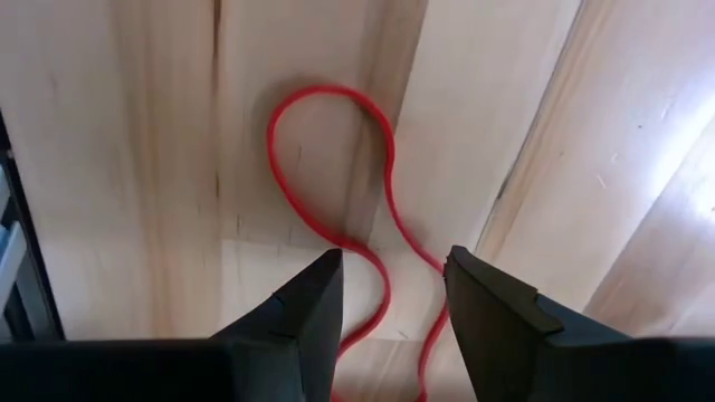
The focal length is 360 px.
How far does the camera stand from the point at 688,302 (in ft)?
0.459

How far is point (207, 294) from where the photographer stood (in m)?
0.116

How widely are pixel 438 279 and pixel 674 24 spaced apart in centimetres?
9.2

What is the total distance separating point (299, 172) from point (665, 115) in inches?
4.01

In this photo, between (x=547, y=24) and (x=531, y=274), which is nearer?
(x=547, y=24)

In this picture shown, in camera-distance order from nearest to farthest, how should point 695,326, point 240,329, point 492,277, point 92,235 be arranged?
point 240,329 < point 492,277 < point 92,235 < point 695,326

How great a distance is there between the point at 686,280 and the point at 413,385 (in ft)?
0.364

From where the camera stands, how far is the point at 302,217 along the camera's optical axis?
0.344 feet

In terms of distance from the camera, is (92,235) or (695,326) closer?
(92,235)

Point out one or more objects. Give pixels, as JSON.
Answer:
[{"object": "red band", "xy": [390, 168]}]

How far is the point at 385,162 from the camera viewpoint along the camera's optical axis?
9.8cm

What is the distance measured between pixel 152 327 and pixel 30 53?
0.285ft

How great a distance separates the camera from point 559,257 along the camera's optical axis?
0.401 feet

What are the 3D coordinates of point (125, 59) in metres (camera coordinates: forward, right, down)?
(0.081, -0.054, -0.032)

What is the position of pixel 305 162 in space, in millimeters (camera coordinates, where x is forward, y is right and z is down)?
(97, -16, -10)

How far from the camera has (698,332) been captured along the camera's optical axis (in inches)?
5.91

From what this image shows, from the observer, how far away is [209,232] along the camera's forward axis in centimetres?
10.5

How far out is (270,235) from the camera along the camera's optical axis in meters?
0.107
